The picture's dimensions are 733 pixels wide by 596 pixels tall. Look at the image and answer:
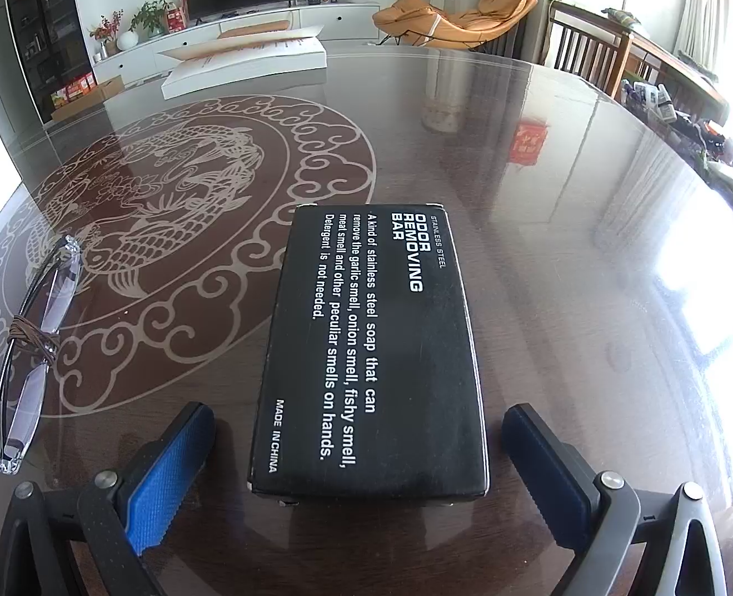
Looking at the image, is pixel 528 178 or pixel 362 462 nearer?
pixel 362 462

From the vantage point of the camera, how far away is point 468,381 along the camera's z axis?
85 millimetres

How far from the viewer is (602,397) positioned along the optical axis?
116 mm

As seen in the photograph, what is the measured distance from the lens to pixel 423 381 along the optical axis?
0.085 meters

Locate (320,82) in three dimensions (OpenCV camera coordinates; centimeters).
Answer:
(-4.6, -22.8, 30.6)

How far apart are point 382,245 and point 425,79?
31.2 cm

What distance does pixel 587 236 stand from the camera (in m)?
0.175

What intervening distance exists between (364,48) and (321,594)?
22.56 inches

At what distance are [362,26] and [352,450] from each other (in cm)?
290.0

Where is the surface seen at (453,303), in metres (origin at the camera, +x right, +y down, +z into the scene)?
(0.026, 0.002, 0.099)

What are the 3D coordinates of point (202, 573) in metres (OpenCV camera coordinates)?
(-0.053, 0.091, 0.075)

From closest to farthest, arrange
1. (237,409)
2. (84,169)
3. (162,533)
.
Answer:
(162,533), (237,409), (84,169)

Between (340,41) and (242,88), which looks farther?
(340,41)

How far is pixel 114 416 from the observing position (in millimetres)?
105

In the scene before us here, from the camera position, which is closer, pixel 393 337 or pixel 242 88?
pixel 393 337

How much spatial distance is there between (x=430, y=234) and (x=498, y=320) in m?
0.051

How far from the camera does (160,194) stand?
0.189 m

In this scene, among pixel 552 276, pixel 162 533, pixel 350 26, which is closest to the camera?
pixel 162 533

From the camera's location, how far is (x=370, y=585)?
0.078 metres

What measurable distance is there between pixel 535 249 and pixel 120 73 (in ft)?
10.631

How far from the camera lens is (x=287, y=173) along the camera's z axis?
19.6cm

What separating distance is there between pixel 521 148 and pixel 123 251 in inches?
11.27

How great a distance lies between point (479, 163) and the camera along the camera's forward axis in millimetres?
211
